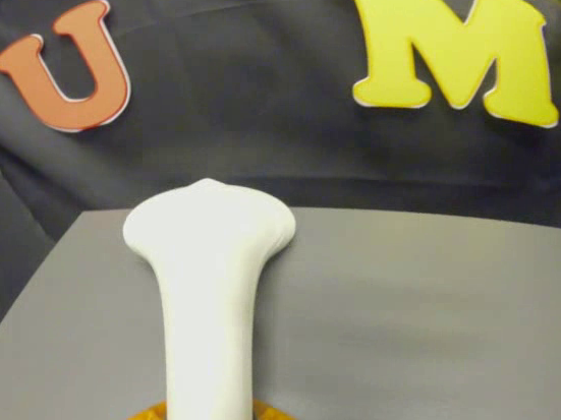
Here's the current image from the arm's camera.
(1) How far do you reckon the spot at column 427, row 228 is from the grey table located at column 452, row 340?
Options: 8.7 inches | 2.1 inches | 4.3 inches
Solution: 4.3 inches
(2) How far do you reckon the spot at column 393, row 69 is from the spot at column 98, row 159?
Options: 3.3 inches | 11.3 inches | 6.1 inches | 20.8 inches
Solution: 20.8 inches
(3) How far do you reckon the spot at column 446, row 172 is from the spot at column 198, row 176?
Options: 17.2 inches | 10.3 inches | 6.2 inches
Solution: 17.2 inches
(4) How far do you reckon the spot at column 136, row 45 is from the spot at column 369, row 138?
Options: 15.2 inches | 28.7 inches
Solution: 15.2 inches
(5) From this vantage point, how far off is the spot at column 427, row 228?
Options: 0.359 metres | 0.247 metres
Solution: 0.247 metres
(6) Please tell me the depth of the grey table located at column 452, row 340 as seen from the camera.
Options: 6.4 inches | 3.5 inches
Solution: 6.4 inches
